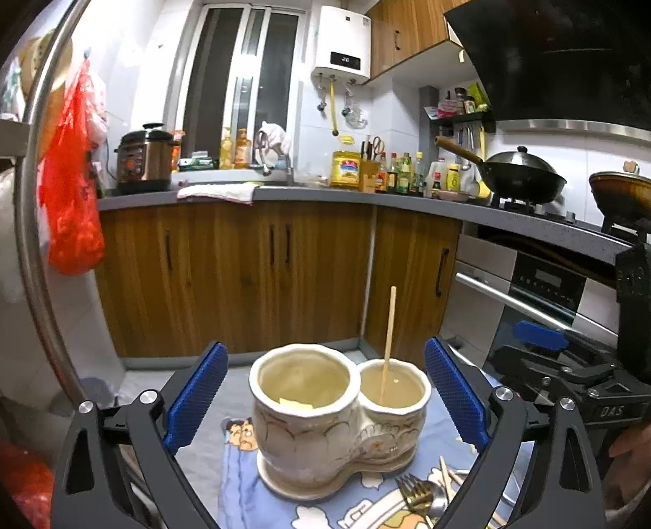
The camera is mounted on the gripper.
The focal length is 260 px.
<question>From where the camera sits, does the surface at [329, 231] lie nearer than the lidded wok at [522, 175]? Reply YES or NO.</question>
<answer>NO</answer>
<question>Depth of the surface at [451, 197] from the viewer? Tell me briefly.</question>
<answer>Its depth is about 1.123 m.</answer>
<question>Give an estimate of the distance between the ceramic holder at [335, 422] and the lidded wok at [522, 175]. Tell me briefly.</question>
<answer>About 0.843 m apart.</answer>
<question>So how far away from us is the grey countertop at [327, 195] in this picture? Tell me briefly.</question>
<answer>The depth is 0.972 m.</answer>
<question>Roughly how far is the surface at [329, 231] from the grey countertop at [327, 195] in the actual scene? Tell me briefly.</question>
<answer>Looks like 0.147 m.</answer>
<question>Tell me the distance between the camera and the surface at [235, 58]. Tell me briefly.</question>
<answer>I'd say 1.231 m.</answer>
<question>Depth reading at the surface at [328, 332]? Tell me briefly.</question>
<answer>Roughly 1.188 m.</answer>
